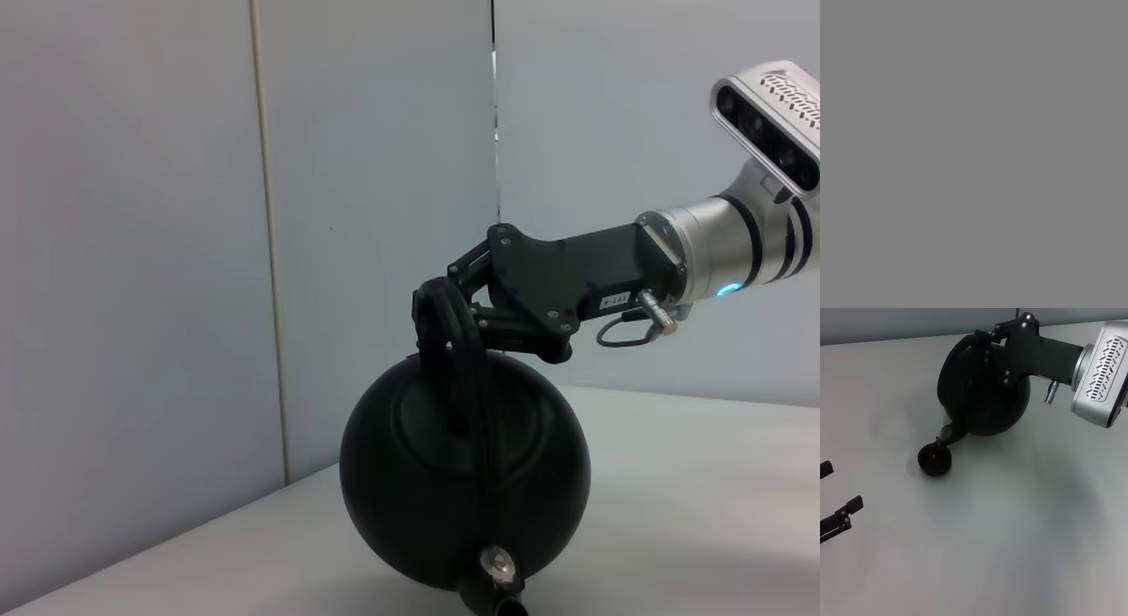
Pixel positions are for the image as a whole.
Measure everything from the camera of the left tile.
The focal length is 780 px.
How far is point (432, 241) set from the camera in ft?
2.721

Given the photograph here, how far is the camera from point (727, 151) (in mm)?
799

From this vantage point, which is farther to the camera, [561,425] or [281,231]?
[281,231]

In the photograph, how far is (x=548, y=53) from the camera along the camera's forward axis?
0.887m

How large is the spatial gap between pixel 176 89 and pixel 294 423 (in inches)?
11.14

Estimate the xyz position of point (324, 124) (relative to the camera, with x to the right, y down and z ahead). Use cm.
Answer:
(-6.7, -16.3, 68.1)

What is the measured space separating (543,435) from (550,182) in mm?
600

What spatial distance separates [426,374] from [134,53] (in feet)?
1.026

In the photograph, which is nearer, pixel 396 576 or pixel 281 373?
pixel 396 576

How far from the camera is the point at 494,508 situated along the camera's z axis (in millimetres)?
345

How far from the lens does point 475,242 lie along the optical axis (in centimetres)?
90.5

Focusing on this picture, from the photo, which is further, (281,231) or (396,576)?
(281,231)

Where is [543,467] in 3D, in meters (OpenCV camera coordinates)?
(0.064, 0.070, 0.353)

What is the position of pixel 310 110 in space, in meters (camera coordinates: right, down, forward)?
(-0.078, -0.171, 0.663)

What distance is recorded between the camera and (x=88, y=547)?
0.513 metres

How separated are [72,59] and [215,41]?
0.119 metres

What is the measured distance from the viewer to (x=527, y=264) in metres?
0.416

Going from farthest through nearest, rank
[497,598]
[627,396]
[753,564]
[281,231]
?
[627,396] → [281,231] → [753,564] → [497,598]

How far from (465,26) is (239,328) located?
1.520ft

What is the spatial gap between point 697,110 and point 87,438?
2.151 feet

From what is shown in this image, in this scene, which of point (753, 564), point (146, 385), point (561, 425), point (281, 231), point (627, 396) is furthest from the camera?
point (627, 396)

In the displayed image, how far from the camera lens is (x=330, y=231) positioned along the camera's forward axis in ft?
2.267

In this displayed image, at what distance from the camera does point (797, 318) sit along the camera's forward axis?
2.595 ft
